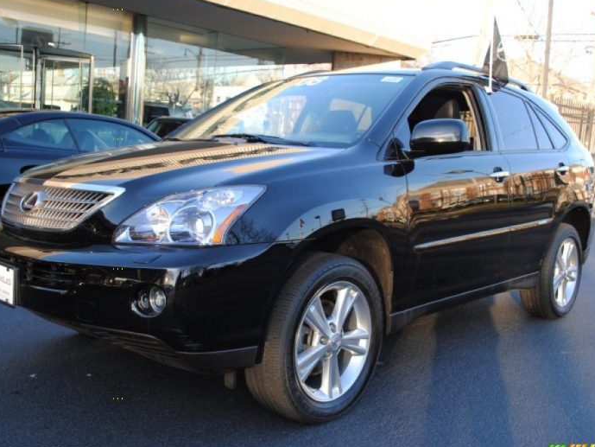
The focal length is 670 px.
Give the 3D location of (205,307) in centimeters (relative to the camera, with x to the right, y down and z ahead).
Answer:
(-38, 34, 274)

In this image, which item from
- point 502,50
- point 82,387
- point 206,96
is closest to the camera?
point 82,387

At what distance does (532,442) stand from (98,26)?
52.0 ft

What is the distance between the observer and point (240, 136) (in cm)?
409

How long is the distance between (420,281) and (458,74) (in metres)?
1.50

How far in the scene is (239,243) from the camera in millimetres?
2836

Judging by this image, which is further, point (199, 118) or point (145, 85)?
point (145, 85)

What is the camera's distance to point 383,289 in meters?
3.69

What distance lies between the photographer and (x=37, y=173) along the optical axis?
11.5 feet

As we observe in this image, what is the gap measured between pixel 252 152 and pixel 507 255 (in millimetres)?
2106

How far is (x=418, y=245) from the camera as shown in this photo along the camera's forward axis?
374 cm

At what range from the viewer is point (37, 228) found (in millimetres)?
3126

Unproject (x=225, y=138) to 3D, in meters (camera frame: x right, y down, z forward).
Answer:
(-0.44, -0.52, 4.09)

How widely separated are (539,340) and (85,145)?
470cm

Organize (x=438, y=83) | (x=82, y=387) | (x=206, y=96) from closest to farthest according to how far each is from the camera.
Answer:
(x=82, y=387)
(x=438, y=83)
(x=206, y=96)

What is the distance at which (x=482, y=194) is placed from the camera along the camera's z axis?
423cm

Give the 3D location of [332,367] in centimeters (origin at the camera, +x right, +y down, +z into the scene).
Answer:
(17, 72, 336)

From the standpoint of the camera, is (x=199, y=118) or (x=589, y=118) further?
(x=589, y=118)

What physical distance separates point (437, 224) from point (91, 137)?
4374mm

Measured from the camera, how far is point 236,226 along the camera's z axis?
2844 millimetres

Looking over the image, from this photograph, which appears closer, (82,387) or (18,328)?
(82,387)

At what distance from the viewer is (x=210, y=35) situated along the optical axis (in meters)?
19.5

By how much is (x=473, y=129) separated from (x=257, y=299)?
2.40 m
